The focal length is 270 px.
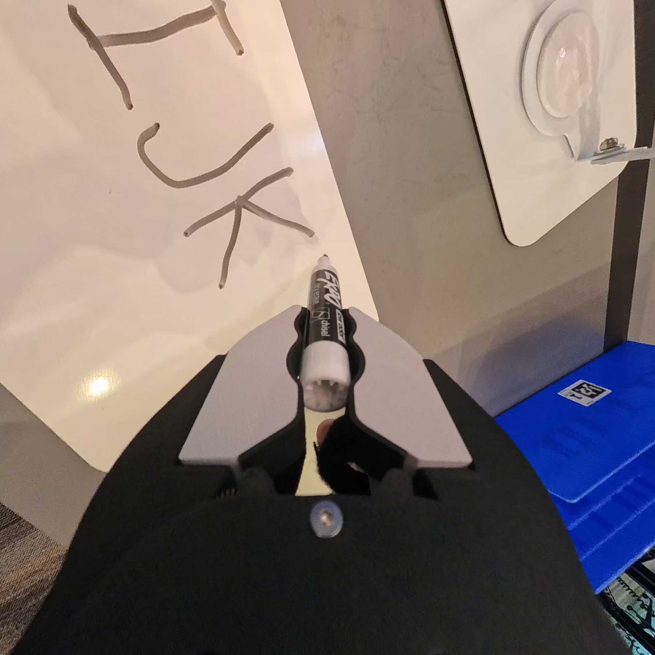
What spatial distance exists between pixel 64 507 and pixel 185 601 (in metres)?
0.230

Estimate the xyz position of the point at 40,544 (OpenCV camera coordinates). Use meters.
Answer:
(-0.986, 0.743, 0.942)

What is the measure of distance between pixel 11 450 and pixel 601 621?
0.265m

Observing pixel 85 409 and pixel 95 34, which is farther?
pixel 85 409

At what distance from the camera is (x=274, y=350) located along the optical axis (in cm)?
9.7

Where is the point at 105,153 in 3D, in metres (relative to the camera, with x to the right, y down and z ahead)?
(-0.114, -0.089, 0.141)

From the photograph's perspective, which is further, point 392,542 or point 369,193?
point 369,193

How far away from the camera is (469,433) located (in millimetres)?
70

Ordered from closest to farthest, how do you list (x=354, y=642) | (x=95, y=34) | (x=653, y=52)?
1. (x=354, y=642)
2. (x=95, y=34)
3. (x=653, y=52)

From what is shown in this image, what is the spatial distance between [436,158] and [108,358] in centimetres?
26.3

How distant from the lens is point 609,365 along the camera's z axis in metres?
0.337

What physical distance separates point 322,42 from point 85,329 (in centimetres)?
21.7

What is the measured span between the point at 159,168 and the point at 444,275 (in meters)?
0.217

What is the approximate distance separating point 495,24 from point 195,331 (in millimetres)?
291

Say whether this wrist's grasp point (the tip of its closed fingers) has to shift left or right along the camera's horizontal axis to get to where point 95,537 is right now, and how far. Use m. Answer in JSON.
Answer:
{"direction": "left", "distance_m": 0.041}

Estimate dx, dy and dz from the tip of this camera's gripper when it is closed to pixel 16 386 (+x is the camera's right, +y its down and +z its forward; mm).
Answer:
(-177, 42, 13)

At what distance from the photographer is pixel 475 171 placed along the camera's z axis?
0.220 meters

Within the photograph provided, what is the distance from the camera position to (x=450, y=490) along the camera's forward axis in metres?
0.058

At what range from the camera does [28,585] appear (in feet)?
3.186

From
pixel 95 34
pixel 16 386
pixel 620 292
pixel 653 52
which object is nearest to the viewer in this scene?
pixel 95 34

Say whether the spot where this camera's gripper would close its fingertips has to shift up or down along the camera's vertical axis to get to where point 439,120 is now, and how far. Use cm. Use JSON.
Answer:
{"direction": "up", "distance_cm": 14.0}

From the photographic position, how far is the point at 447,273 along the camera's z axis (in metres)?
0.240

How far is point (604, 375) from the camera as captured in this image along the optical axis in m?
0.326

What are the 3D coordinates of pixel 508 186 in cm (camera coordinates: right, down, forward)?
(15.2, -11.8, 23.1)

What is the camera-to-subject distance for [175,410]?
0.243 feet

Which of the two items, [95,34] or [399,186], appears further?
[399,186]

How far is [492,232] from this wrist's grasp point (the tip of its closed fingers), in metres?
0.192
